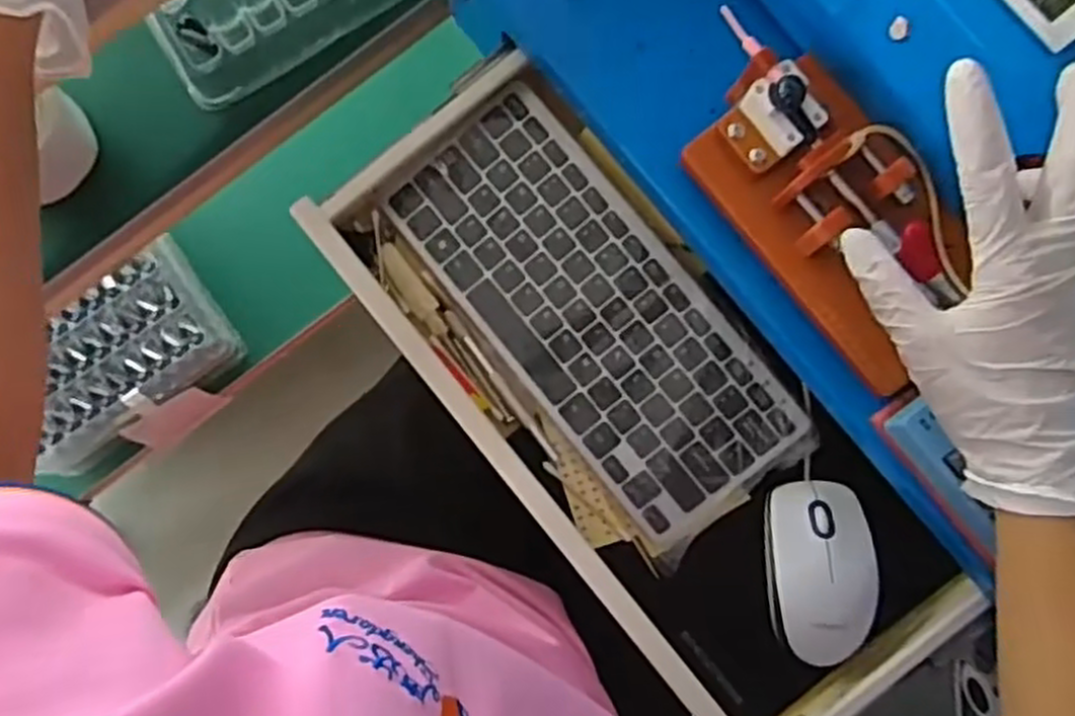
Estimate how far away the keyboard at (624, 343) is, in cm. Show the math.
Endpoints: (450, 138), (741, 488)
Real size ≈ 28.1 cm
Size in pixels = √((741 - 450)² + (488 - 138)²) = 455 px
Focal length ≈ 800 px
Depth = focal length · real size / size in pixels = 800 · 28.1 / 455 = 49.4 cm
